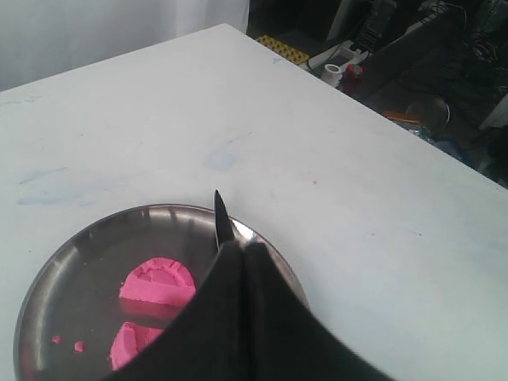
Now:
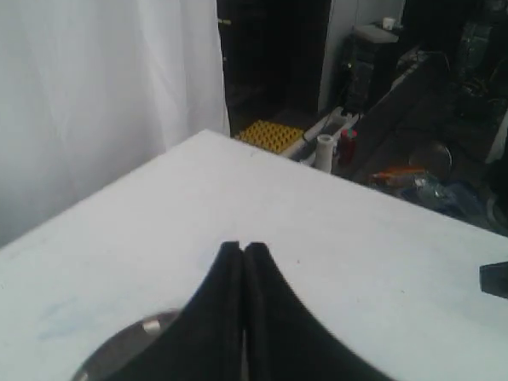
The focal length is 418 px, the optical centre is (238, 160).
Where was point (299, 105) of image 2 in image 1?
[309, 29]
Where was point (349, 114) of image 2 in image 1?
[358, 50]
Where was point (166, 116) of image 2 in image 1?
out of view
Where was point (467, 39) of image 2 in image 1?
[492, 0]
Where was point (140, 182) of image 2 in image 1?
[148, 63]
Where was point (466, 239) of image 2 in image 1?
[487, 193]
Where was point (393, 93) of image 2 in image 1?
[405, 38]
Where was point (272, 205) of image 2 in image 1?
[290, 118]
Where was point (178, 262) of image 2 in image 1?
[185, 156]
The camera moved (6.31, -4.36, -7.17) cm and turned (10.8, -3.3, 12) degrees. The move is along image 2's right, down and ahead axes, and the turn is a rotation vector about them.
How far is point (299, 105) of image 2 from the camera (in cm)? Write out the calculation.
In image 1: (309, 29)
Lens distortion: small
Without the rotation = (309, 29) rotated by (-10.8, 3.3, -12) degrees = (310, 97)
Parallax in x = 310 - 299 = 11 px
Pixels from centre = 310 - 238 = 72 px
Depth = (focal length * move right - pixels from centre * move ahead) / parallax = (418 * 6.31 - 72 * (-7.17)) / 11 = (2637.58 - (-516.24)) / 11 = 3153.82 / 11 = 286.7 cm
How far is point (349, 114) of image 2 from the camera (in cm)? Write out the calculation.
In image 1: (358, 50)
Lens distortion: small
Without the rotation = (358, 50) rotated by (-10.8, 3.3, -12) degrees = (362, 105)
Parallax in x = 362 - 349 = 13 px
Pixels from centre = 362 - 238 = 124 px
Depth = (focal length * move right - pixels from centre * move ahead) / parallax = (418 * 6.31 - 124 * (-7.17)) / 13 = (2637.58 - (-889.08)) / 13 = 3526.66 / 13 = 271.3 cm
